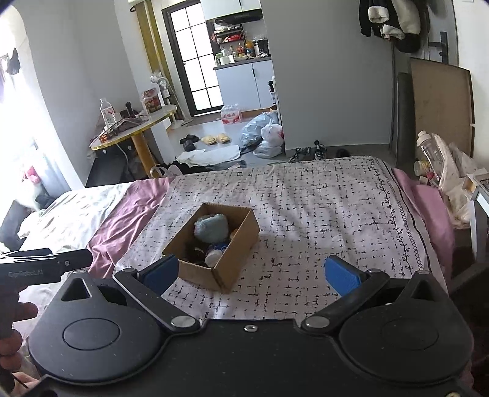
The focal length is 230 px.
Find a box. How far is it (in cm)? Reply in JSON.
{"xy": [226, 269], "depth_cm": 44.1}
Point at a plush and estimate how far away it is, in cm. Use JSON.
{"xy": [211, 227], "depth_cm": 53.5}
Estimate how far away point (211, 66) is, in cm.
277.3
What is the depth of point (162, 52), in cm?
261.3
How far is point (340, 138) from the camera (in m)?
1.630
